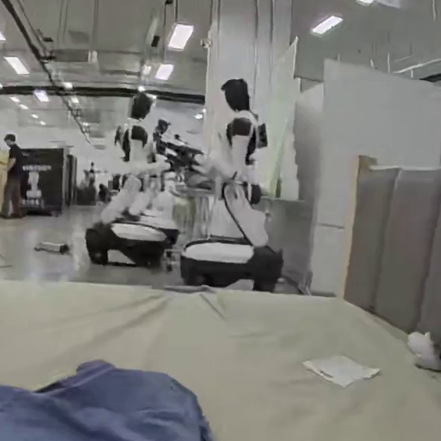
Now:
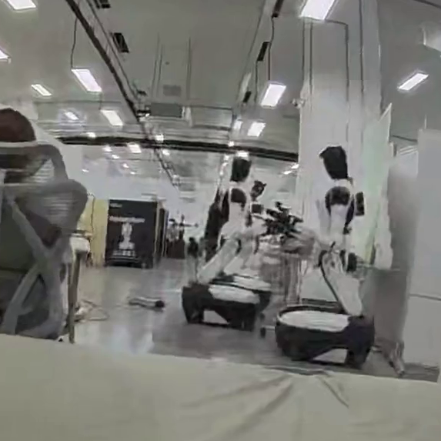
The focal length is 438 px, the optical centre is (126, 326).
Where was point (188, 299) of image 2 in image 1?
[93, 240]
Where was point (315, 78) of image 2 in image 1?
[223, 19]
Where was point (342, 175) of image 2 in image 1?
[244, 106]
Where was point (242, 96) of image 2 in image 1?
[150, 40]
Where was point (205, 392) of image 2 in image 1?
[66, 311]
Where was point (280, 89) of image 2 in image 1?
[188, 31]
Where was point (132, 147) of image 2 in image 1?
[40, 96]
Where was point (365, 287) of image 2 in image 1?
[271, 219]
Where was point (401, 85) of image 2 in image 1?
[314, 28]
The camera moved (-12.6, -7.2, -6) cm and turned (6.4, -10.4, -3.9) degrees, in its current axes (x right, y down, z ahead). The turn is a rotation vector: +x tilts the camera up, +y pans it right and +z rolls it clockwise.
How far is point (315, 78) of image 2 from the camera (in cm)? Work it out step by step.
Same point in image 1: (223, 19)
Lens distortion: too large to triangulate
Depth ≈ 504.2 cm
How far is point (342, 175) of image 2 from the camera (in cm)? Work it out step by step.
Same point in image 1: (244, 106)
Lens distortion: too large to triangulate
Depth ≈ 274.9 cm
